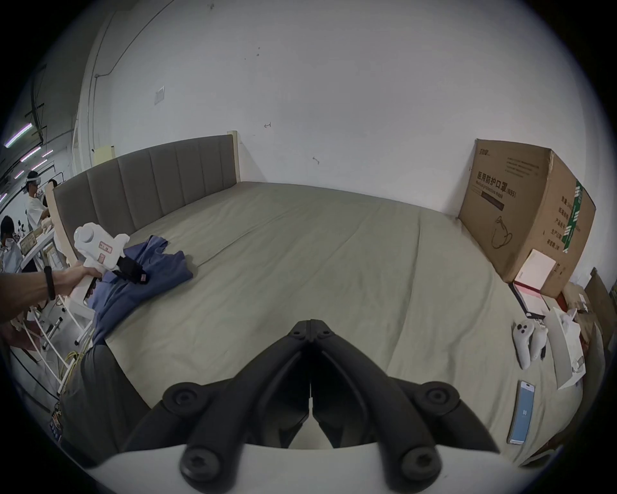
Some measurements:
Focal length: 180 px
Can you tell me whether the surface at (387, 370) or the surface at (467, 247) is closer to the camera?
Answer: the surface at (387, 370)
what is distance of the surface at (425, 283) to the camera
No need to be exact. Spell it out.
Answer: thirty-nine centimetres
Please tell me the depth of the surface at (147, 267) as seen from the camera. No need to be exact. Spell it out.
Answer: thirty-five centimetres
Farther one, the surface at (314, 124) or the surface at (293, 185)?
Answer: the surface at (293, 185)
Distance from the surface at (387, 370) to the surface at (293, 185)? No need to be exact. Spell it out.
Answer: one hundred six centimetres
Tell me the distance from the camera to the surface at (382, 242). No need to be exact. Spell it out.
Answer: fifty-four centimetres
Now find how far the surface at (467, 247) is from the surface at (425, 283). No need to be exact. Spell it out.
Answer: thirty-nine centimetres
